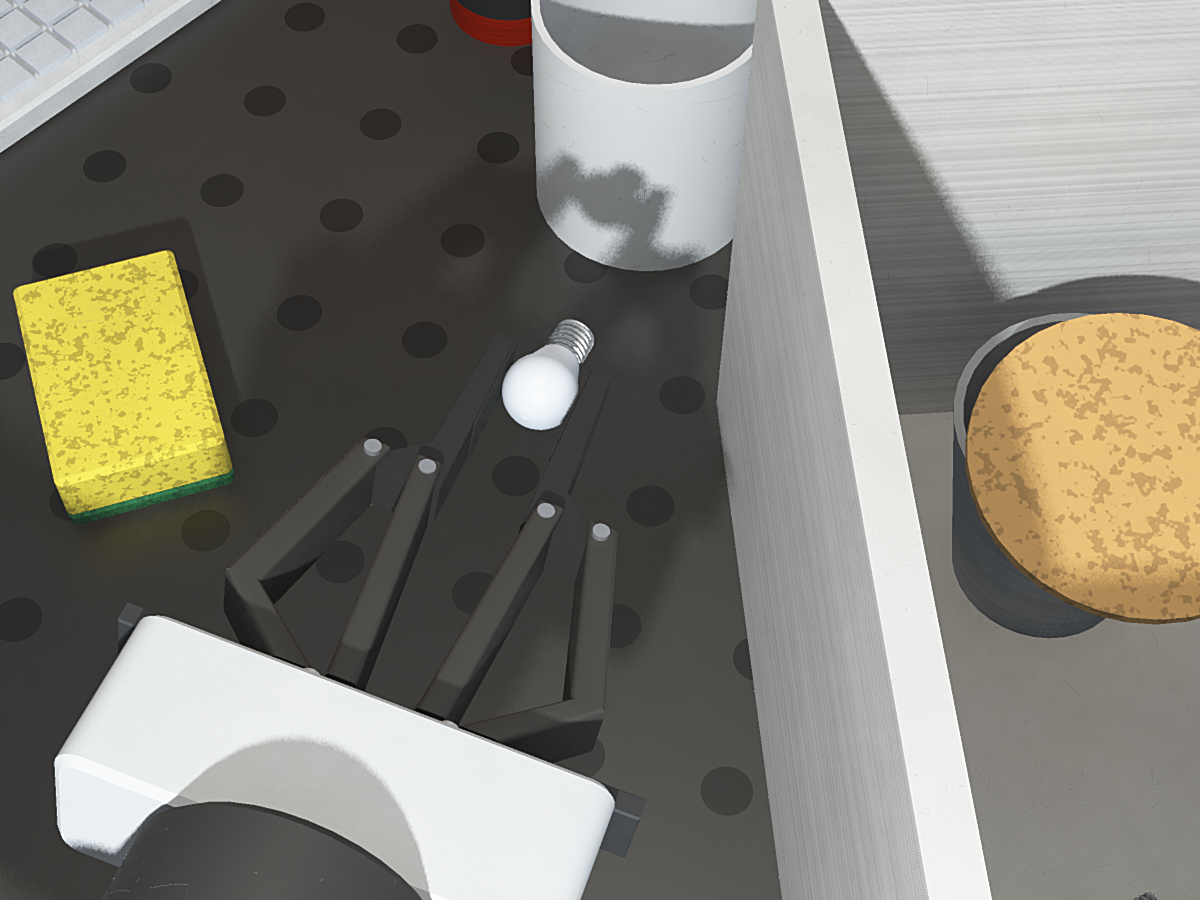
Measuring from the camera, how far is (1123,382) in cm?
60.4

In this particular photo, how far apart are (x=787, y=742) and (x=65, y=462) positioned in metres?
0.268

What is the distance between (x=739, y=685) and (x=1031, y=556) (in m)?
0.122

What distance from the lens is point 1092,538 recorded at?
581mm

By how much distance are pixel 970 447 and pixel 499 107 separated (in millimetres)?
291

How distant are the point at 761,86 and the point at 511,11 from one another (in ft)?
0.891

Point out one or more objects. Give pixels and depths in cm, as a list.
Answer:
- bulb (548, 378): 52.9 cm

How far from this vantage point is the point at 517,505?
69.5cm

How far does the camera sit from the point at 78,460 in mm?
670

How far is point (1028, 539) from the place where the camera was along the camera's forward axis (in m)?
0.581

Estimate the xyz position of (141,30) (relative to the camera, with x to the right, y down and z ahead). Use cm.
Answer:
(-18.8, -17.2, 80.4)

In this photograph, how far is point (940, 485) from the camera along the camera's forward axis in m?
0.697

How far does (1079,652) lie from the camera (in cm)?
66.1

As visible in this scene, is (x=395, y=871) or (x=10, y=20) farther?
(x=10, y=20)

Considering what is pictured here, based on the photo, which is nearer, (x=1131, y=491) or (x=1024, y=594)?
(x=1131, y=491)

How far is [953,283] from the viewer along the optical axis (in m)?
0.650

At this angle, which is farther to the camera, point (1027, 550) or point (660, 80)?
point (660, 80)

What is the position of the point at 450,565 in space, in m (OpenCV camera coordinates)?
(-0.052, 0.040, 0.681)
